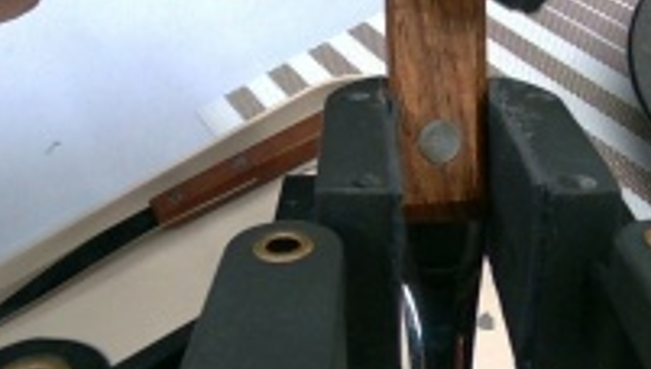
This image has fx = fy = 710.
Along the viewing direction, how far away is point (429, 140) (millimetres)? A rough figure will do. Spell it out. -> Eighty-eight millimetres
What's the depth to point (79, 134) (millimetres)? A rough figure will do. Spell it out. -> Three hundred thirty-four millimetres
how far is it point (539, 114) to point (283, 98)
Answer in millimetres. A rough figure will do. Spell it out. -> Two hundred forty-two millimetres
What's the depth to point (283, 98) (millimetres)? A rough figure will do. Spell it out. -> Three hundred twenty-one millimetres
